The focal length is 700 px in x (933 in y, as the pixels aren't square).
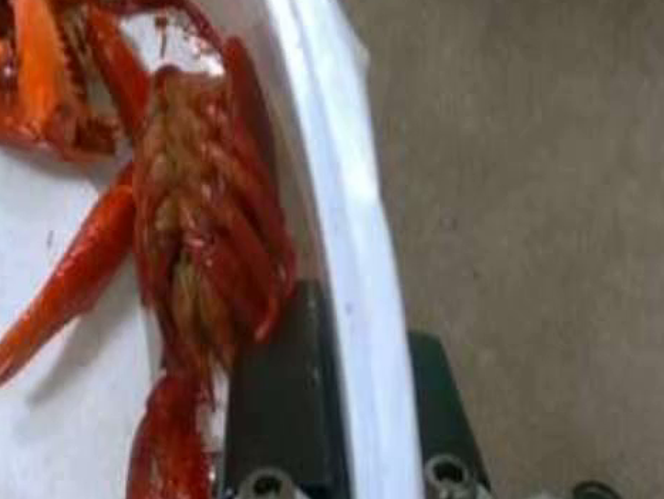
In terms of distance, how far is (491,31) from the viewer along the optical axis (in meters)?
0.732

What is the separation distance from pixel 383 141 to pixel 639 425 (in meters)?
0.327

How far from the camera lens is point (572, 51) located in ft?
2.337

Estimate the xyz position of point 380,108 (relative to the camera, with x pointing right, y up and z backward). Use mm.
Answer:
(51, 113, -758)

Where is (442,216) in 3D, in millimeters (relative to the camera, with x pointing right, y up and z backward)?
(114, 25, -742)

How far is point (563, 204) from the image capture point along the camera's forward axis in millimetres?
712

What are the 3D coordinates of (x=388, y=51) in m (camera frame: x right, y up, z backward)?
(0.060, 0.159, -0.759)

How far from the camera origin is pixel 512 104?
2.383 ft

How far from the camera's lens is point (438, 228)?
0.743 metres

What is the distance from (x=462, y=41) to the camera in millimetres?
740

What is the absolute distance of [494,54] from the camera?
731 mm

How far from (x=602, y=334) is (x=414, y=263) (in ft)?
0.618

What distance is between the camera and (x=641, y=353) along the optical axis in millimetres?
692

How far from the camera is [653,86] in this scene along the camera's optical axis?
27.29 inches
